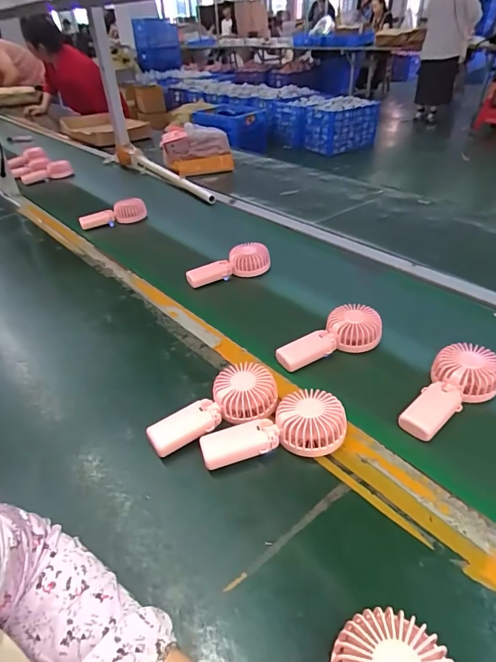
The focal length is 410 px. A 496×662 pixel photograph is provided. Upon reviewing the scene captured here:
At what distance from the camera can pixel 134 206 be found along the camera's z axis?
3.594 ft

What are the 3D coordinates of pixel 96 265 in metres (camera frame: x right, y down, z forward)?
(-0.344, -0.148, 0.921)

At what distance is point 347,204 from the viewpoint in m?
1.169

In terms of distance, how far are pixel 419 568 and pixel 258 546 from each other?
0.160m

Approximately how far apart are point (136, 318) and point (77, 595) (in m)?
0.499

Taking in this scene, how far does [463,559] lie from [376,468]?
12.3cm

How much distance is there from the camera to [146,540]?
0.421m

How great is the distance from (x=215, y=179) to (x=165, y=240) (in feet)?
1.414

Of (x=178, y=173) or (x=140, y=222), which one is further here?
(x=178, y=173)

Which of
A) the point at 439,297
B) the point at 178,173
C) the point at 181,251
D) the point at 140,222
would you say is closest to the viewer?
the point at 439,297

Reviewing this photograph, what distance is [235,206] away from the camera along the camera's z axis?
1199 millimetres

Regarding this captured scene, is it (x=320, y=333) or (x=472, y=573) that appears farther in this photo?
(x=320, y=333)

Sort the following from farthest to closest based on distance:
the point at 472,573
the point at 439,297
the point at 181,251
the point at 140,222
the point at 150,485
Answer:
the point at 140,222, the point at 181,251, the point at 439,297, the point at 150,485, the point at 472,573

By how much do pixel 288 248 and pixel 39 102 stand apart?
2188 millimetres

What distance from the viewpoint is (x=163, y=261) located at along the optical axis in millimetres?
982

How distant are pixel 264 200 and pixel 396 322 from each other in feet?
2.091

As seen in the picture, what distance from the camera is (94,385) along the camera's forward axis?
0.628 metres

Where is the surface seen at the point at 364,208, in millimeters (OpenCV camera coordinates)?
(312, -331, 1140)

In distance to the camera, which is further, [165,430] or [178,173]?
[178,173]

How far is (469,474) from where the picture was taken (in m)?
0.491

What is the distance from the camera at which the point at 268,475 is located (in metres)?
0.487

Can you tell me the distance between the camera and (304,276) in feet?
2.924

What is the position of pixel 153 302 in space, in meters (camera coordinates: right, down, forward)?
(-0.185, -0.055, 0.795)
